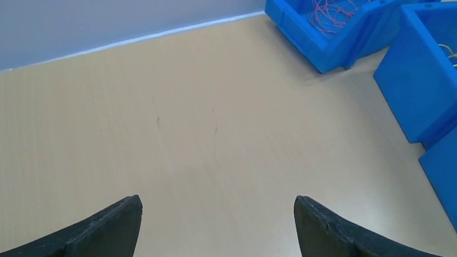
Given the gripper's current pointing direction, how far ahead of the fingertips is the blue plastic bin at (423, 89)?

about 224 mm

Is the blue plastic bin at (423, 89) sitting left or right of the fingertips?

right

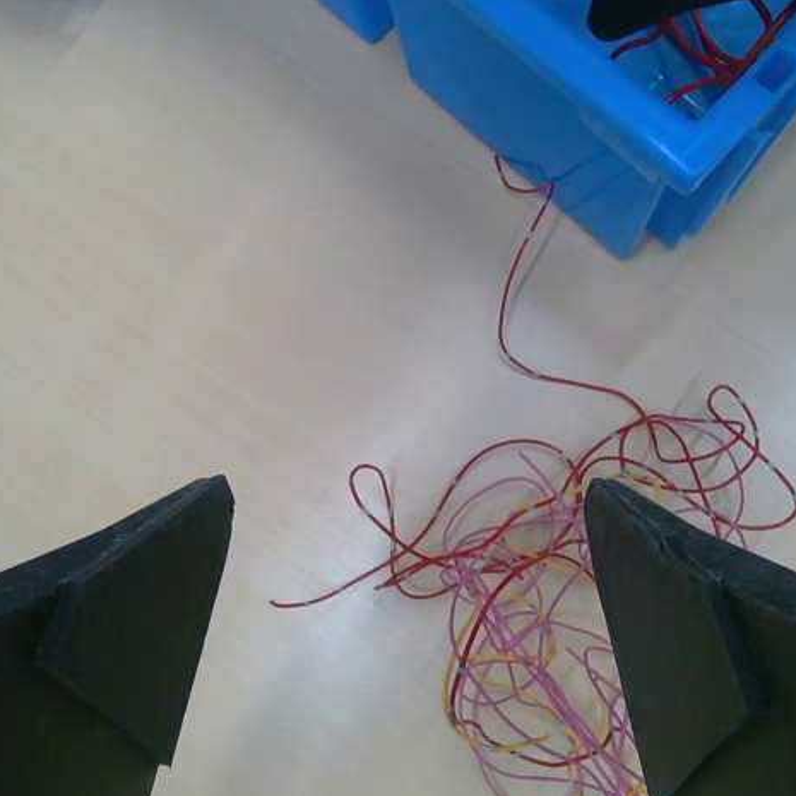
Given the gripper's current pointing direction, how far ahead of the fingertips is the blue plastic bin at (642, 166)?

about 81 mm

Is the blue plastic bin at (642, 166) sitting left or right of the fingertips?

right

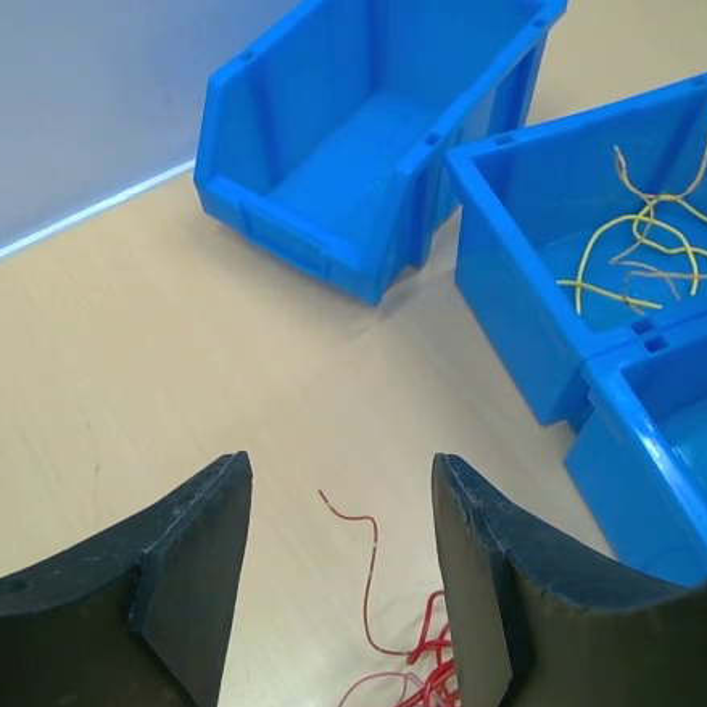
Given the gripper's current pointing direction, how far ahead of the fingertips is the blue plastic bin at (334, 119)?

about 417 mm

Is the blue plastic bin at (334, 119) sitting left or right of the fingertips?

left

